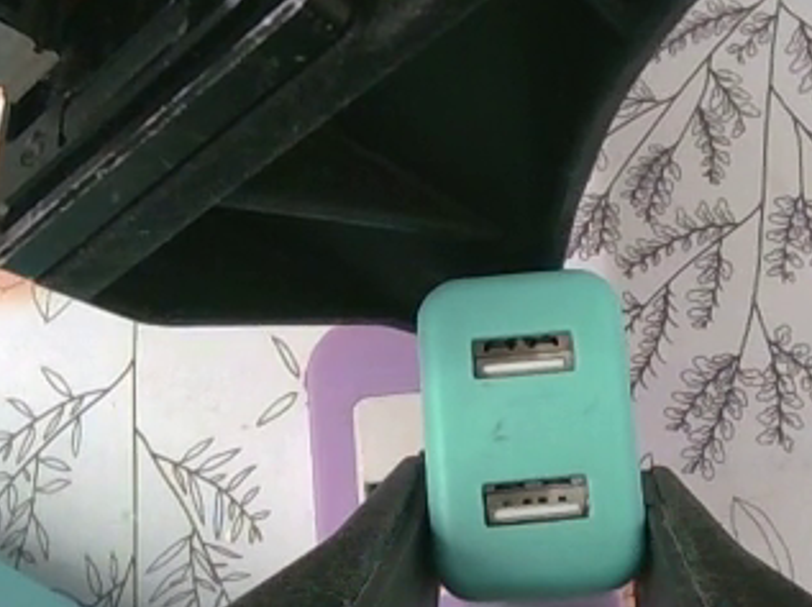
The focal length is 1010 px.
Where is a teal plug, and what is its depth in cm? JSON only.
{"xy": [528, 434], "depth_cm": 12.1}
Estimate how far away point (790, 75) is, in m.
0.217
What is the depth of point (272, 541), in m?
0.194
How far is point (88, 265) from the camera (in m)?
0.100
